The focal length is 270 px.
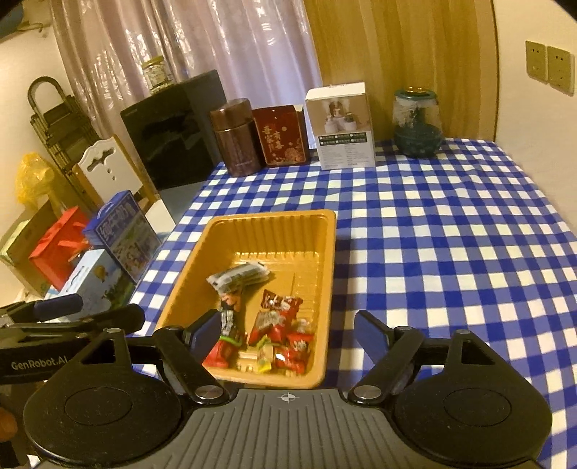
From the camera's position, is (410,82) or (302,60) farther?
(302,60)

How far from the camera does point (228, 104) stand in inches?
23.75

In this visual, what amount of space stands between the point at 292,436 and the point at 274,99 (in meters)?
1.666

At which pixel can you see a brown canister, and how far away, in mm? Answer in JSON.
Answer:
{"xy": [236, 139], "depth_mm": 631}

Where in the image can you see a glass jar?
[417, 125]

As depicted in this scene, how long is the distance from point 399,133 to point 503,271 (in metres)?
0.412

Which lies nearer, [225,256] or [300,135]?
[225,256]

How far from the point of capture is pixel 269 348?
1.008 feet

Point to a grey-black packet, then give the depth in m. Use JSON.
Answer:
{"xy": [240, 278], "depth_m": 0.382}

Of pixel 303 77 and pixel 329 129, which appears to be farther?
pixel 303 77

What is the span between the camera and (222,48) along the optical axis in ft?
3.942

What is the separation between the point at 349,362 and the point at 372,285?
0.119 m

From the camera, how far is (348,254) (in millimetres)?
418

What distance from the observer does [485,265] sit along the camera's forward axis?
328mm

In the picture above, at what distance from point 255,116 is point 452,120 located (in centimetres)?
54.0

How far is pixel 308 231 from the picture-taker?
0.427 metres

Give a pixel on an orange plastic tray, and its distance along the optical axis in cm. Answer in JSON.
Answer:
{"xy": [231, 231], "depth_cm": 45.4}

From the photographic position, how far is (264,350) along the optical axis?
307mm

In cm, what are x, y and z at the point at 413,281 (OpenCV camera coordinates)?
(17.8, 4.5, 34.9)

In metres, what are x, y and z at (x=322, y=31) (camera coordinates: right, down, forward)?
(0.086, -0.531, 0.494)

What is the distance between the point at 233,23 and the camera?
1.081 metres

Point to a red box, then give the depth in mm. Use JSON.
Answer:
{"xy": [283, 135], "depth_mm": 620}

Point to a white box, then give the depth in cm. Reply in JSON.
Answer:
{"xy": [341, 125], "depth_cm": 53.8}
